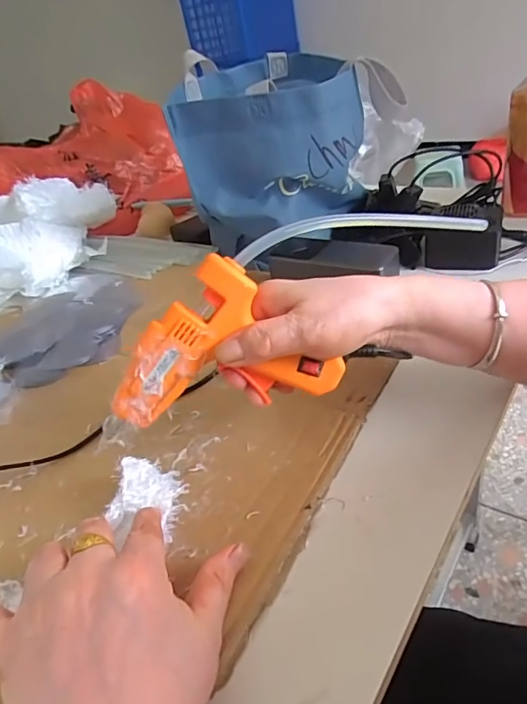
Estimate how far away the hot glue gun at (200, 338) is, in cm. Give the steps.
Edge pixels: (250, 277), (120, 420)
Real size ≈ 12.0 cm
Size in the image = √((250 − 120)² + (420 − 277)²) = 193 px
Focal length ≈ 490 px
Depth = focal length × real size / size in the image = 490 × 12.0 / 193 = 30.5 cm
